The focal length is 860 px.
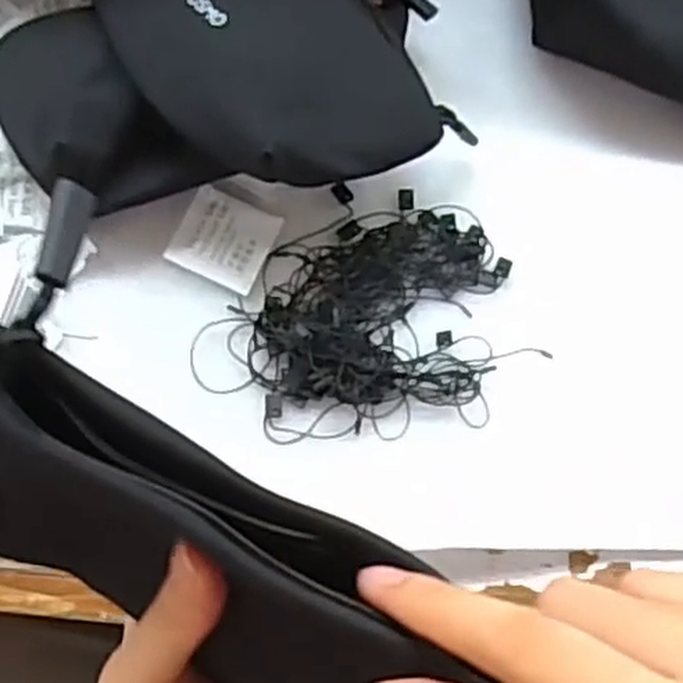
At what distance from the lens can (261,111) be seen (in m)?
0.342

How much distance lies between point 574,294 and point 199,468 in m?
0.245

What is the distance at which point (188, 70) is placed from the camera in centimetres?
36.1

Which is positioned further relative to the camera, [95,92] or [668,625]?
[95,92]

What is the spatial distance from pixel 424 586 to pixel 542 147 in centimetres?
27.9

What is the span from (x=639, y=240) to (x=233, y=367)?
199 mm

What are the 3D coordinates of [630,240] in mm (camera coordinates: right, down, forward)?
(137, -47, 407)

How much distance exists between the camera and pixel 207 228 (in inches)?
15.75

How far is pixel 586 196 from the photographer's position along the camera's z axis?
41.5 cm

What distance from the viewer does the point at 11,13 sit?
427 millimetres

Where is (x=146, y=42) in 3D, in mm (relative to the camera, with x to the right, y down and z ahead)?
(-82, -126, 374)

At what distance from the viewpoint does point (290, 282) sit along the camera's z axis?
0.393 metres

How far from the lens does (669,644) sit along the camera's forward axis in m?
0.181

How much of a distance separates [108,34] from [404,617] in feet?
0.958

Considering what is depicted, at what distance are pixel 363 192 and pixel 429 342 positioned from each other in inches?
3.24

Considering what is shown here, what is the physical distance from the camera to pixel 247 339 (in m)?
0.387

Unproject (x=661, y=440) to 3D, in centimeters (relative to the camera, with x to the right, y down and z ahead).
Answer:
(14.3, 4.5, 37.9)

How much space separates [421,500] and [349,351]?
0.233 ft

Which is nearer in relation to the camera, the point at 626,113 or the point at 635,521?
the point at 635,521

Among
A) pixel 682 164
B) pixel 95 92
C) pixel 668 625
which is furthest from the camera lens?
pixel 682 164

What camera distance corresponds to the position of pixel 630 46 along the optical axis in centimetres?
39.0

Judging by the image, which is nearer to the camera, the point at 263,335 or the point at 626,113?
the point at 263,335

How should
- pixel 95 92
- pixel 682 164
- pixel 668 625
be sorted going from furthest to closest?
1. pixel 682 164
2. pixel 95 92
3. pixel 668 625
